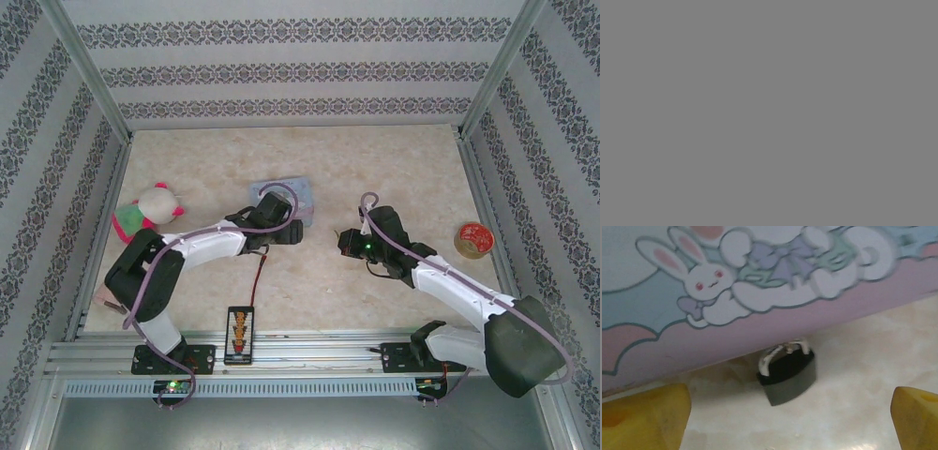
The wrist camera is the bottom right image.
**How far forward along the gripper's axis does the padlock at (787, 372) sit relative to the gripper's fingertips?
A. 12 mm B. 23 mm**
B.

